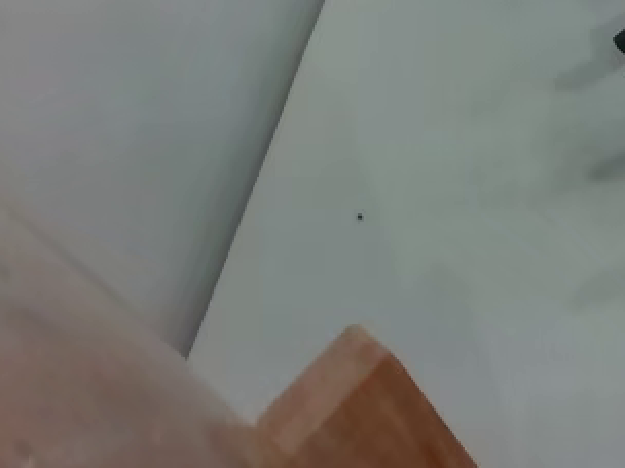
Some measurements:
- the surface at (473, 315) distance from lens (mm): 447
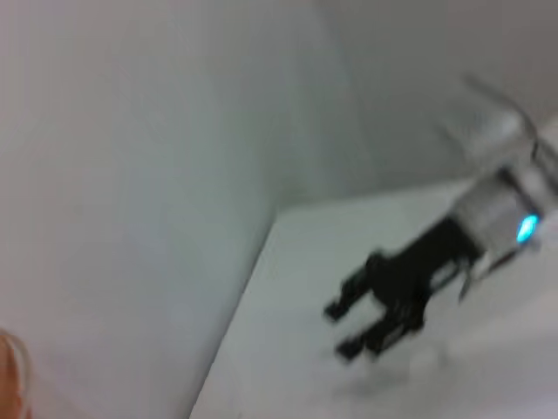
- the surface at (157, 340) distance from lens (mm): 551
